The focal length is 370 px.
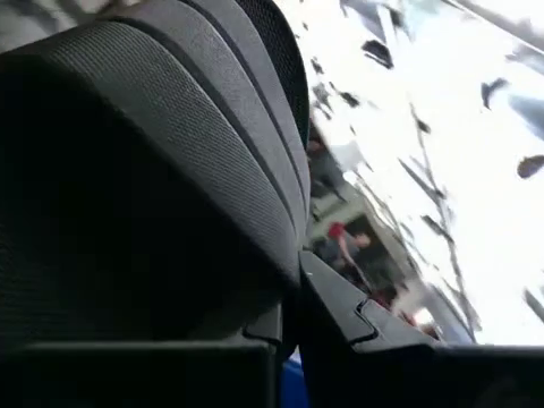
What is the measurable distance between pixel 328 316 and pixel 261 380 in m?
0.034

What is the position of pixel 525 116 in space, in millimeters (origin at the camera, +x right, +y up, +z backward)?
(1907, 662, -2807)

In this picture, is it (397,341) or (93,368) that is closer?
(93,368)

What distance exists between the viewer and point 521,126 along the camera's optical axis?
2.875 m

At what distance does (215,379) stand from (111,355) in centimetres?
1.0

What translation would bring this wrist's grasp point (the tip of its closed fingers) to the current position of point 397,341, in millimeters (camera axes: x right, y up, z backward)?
(13, -2, 51)

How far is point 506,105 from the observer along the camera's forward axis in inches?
114.86

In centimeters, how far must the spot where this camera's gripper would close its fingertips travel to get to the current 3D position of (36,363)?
8.1

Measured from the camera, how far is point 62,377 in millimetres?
35

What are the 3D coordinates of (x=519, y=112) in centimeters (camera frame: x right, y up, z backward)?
(188.3, 69.5, -283.5)

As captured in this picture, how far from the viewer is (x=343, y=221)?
5109mm

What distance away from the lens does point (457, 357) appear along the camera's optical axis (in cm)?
3.5

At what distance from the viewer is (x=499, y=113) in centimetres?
303.5

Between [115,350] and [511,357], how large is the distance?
0.125 ft

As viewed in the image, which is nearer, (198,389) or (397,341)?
(198,389)

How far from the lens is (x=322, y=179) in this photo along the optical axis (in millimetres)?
4741

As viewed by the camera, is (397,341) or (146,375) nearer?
(146,375)

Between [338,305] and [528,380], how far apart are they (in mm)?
38

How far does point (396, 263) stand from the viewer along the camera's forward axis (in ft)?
16.680

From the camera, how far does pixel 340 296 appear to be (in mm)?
76

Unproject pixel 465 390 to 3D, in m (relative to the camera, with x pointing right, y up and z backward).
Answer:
(0.019, -0.018, -0.036)

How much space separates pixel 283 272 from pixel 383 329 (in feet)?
0.101
